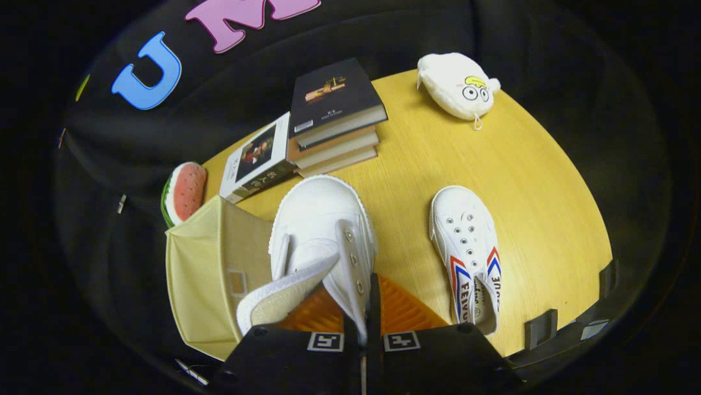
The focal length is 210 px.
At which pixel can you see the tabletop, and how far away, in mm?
[526, 185], 266 mm

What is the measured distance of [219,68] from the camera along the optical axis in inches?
18.01

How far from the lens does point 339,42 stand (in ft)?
1.65

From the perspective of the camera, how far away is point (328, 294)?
4.26 inches

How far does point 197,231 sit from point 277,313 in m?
0.31

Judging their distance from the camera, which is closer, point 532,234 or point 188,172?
point 532,234

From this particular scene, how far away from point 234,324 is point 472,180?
0.41 meters

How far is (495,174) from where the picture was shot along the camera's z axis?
0.30 meters

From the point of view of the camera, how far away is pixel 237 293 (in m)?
0.20

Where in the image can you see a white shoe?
[323,236]

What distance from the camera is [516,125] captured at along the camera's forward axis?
0.31 meters

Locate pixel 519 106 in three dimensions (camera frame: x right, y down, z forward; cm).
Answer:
(38.4, -24.1, 32.4)

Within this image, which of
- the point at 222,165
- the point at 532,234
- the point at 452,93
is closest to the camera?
the point at 532,234

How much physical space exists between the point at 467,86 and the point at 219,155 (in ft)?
2.66

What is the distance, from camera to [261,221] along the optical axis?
319mm

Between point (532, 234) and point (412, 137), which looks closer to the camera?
point (532, 234)

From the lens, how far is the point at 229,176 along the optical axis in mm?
493

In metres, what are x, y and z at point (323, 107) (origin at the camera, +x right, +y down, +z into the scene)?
(-0.052, -0.187, 0.352)
